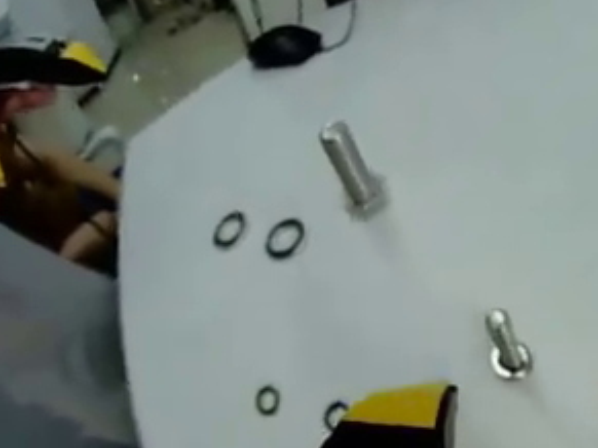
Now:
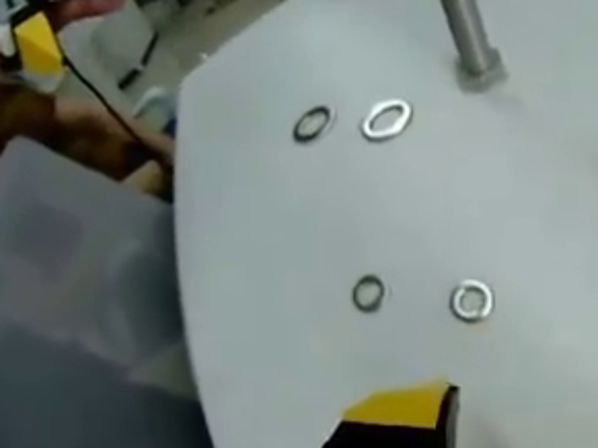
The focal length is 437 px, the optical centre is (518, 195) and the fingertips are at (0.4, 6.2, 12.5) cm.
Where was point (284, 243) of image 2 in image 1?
[205, 344]
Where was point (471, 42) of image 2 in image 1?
[352, 174]
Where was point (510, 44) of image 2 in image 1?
[399, 163]
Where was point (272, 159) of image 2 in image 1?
[195, 260]
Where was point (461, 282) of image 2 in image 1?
[335, 399]
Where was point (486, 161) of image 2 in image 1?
[361, 292]
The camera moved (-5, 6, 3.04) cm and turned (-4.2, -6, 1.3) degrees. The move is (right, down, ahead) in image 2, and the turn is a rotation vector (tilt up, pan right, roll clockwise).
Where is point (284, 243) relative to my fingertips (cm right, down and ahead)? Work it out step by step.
Same point in image 1: (205, 344)
Lens distortion: too large to triangulate
Depth by eye ≈ 22.4 cm
Right of the camera ≈ -13.5 cm
Down from the camera ≈ 2.8 cm
From the fingertips = (right, down, depth) - fingertips = (-13.5, 2.8, 22.4) - (0.4, 6.2, 12.5) = (-13.9, -3.4, 9.9) cm
Would the fingertips close on that exact spot? no
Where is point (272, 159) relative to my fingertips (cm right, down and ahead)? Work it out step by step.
Same point in image 1: (195, 260)
Lens distortion: too large to triangulate
Depth by eye ≈ 27.4 cm
Right of the camera ≈ -17.5 cm
Down from the camera ≈ -2.6 cm
From the fingertips = (right, down, depth) - fingertips = (-17.5, -2.6, 27.4) - (0.4, 6.2, 12.5) = (-17.9, -8.8, 14.9) cm
Would the fingertips close on that exact spot? no
